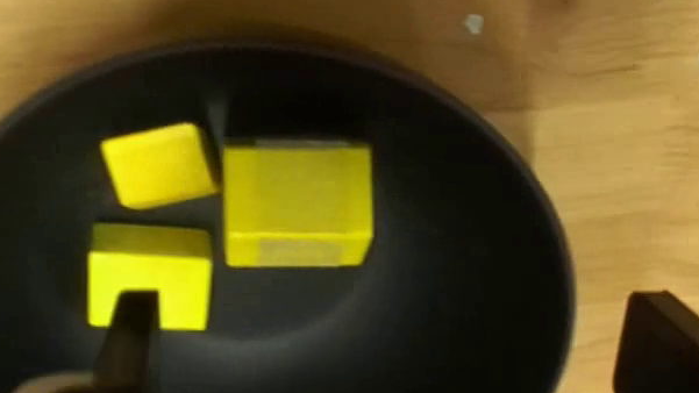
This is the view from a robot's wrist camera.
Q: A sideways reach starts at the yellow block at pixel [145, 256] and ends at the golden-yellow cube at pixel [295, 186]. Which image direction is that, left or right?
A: Right.
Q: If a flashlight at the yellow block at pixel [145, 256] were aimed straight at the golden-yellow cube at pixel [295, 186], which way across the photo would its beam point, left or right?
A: Right.
